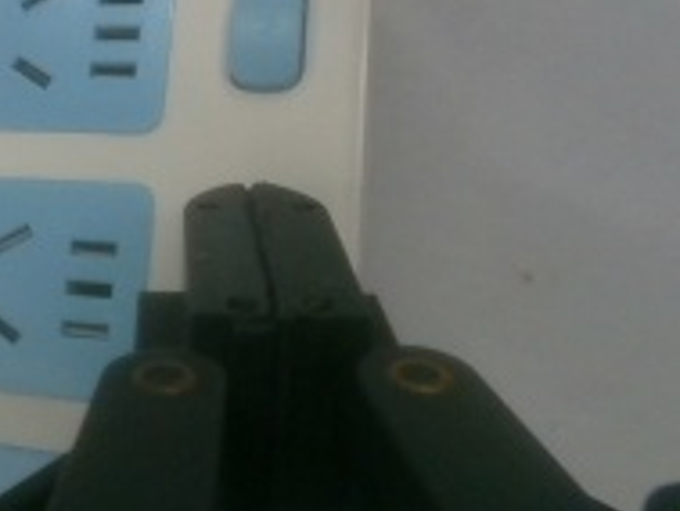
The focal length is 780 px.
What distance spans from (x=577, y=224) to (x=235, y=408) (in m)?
0.106

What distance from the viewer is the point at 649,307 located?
166 mm

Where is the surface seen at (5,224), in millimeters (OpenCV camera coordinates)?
(-53, -5, 118)

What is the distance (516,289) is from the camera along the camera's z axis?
0.533ft

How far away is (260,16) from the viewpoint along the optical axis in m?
0.124

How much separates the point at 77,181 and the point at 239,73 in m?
0.031

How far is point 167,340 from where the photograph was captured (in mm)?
80

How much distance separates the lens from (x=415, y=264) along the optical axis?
0.524ft

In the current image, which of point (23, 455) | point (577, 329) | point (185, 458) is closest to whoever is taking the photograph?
point (185, 458)

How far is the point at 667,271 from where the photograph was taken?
16.8 cm

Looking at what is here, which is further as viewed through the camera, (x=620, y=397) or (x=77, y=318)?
(x=620, y=397)

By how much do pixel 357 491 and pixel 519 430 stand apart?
0.016 m

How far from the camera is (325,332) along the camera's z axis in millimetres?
77

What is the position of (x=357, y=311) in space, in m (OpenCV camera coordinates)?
(0.001, 0.005, 0.078)

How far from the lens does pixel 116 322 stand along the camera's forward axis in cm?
11.8

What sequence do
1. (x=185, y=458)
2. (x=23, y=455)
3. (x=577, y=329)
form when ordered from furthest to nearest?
(x=577, y=329) > (x=23, y=455) > (x=185, y=458)

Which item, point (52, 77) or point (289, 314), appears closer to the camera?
point (289, 314)

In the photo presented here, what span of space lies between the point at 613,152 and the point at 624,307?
3.0 cm

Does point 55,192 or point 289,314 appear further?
point 55,192

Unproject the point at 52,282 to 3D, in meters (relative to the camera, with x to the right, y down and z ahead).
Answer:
(-0.045, 0.005, 0.118)

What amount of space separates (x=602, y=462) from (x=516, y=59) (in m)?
0.079

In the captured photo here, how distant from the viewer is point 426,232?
0.527 feet

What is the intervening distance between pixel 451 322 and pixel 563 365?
0.022 meters
